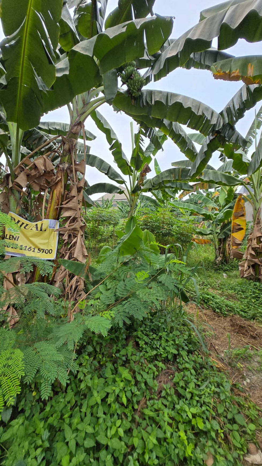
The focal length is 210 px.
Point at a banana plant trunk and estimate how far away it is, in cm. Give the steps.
Position in the image: (69, 212)
Endpoints: (69, 320), (72, 126)
Size in the image = √((72 - 69)² + (320 - 126)²) = 194 px
Actual size ≈ 197.0 cm
Distance from the camera = focal length · actual size / size in the image = 210 · 197.0 / 194 = 213.2 cm
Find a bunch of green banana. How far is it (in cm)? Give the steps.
Position in the image: (132, 78)
Endpoints: (126, 63), (138, 96)
Size in the image = √((138 - 126)² + (96 - 63)²) = 35 px
Actual size ≈ 41.4 cm
Distance from the camera = focal length · actual size / size in the image = 210 · 41.4 / 35 = 248.4 cm
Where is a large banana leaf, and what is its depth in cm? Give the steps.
Position in the image: (103, 57)
Endpoints: (43, 96), (171, 18)
Size in the image = √((171 - 43)² + (96 - 18)²) = 150 px
Actual size ≈ 133.2 cm
Distance from the camera = focal length · actual size / size in the image = 210 · 133.2 / 150 = 186.5 cm
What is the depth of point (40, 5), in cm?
167.8
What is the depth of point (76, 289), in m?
2.02
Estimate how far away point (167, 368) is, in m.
1.82
